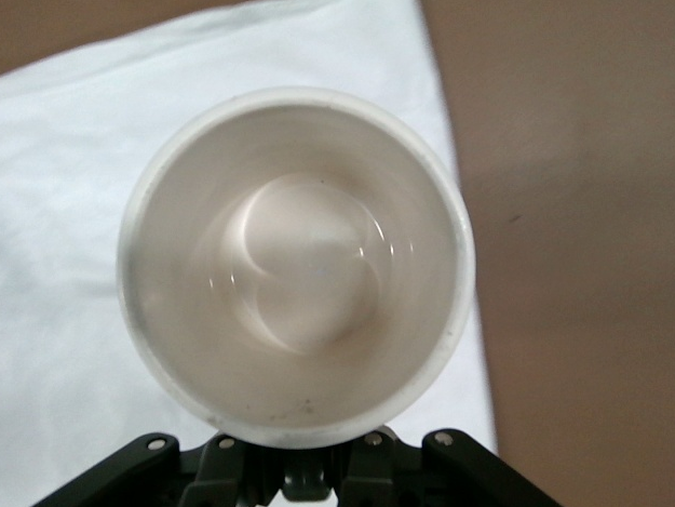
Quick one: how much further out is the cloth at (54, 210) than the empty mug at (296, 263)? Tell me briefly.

17.6 cm.

